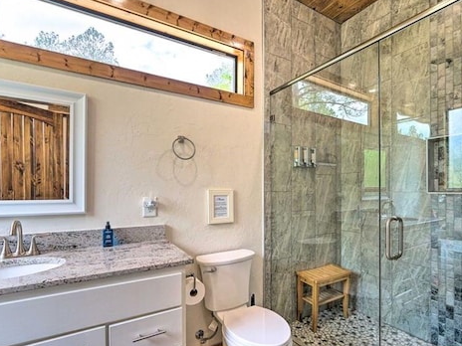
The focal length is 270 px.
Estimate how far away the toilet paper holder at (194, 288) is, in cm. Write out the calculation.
Edge pixels: (190, 274), (194, 296)
True span ≈ 14.1 cm
Span in the image = sqrt((194 - 190)^2 + (296 - 274)^2) = 22 px
Depth = focal length * true span / span in the image = 270 * 14.1 / 22 = 173.0 cm
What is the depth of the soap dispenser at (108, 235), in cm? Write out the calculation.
Edge pixels: (108, 221), (108, 247)
True span ≈ 15.2 cm
Span in the image = 247 - 221 = 26 px
Depth = focal length * true span / span in the image = 270 * 15.2 / 26 = 157.8 cm
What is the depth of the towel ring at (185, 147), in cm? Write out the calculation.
Edge pixels: (183, 135), (183, 160)
True span ≈ 17.3 cm
Span in the image = 160 - 135 = 25 px
Depth = focal length * true span / span in the image = 270 * 17.3 / 25 = 186.8 cm
